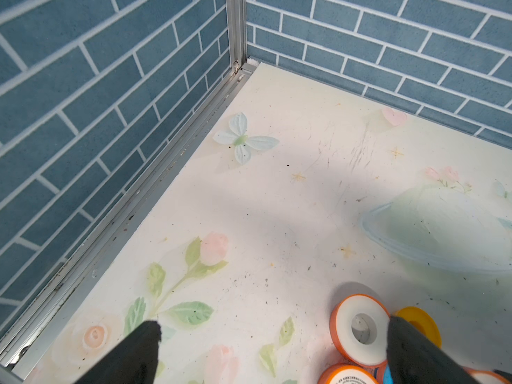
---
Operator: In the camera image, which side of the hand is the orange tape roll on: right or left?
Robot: Right
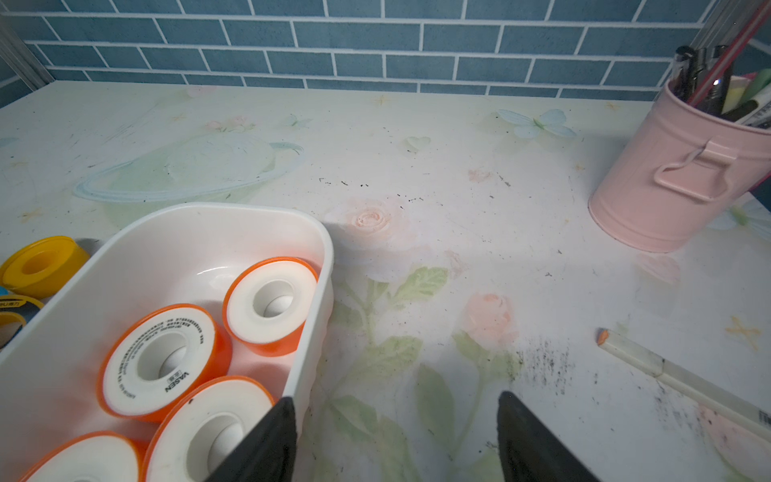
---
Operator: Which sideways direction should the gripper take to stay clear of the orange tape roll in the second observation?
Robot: Right
